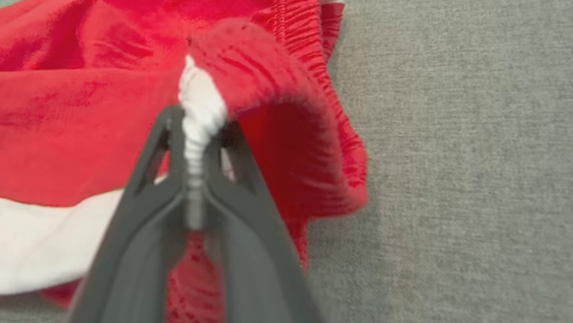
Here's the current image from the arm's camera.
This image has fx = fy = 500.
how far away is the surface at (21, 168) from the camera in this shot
Approx. 17.2 centimetres.
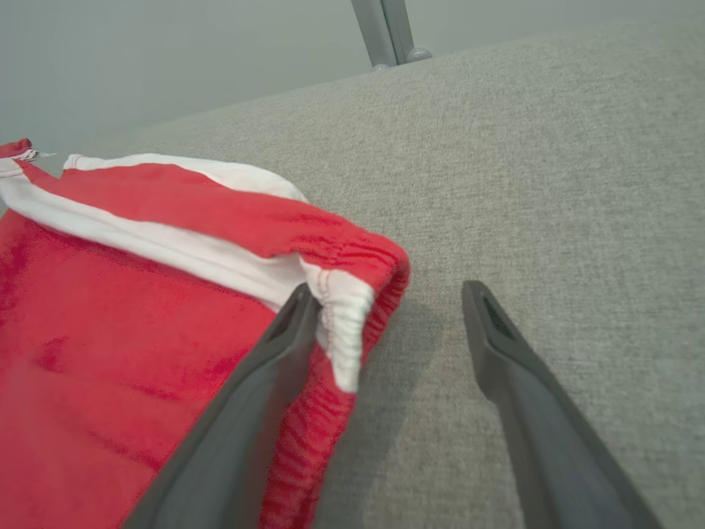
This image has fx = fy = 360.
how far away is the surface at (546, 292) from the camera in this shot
Approx. 10.1 centimetres.
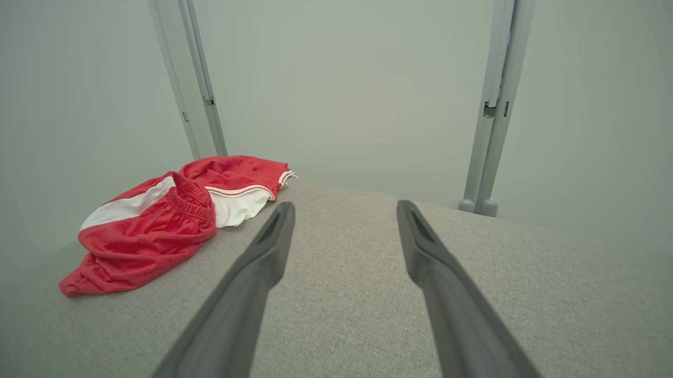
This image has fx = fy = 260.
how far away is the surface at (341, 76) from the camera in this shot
Approx. 72.8 centimetres.
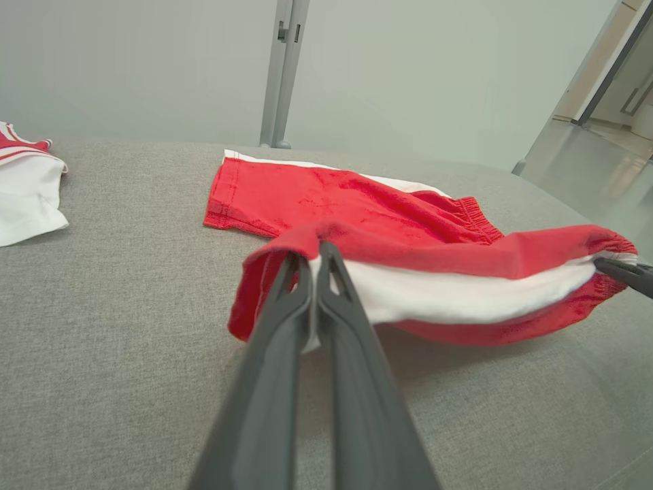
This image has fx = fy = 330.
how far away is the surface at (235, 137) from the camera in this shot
Approx. 73.5 centimetres.
